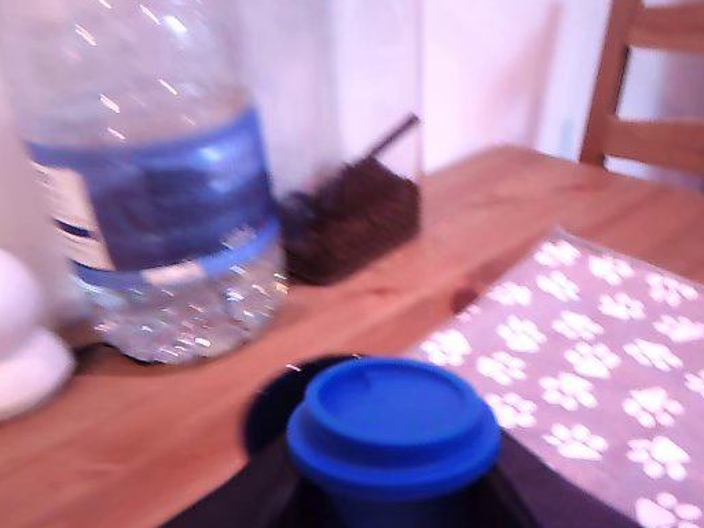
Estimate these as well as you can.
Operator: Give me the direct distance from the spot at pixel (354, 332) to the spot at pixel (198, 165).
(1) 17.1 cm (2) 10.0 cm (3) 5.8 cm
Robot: 1
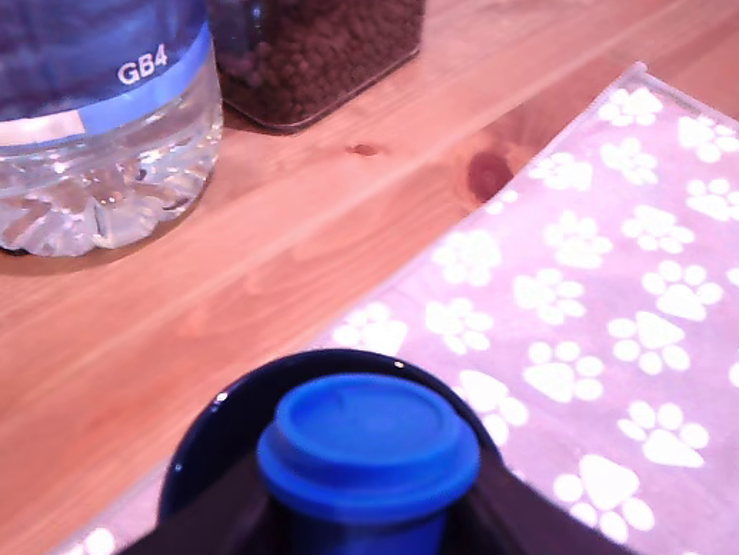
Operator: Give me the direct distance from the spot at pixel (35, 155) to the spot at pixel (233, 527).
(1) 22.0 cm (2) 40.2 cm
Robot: 1
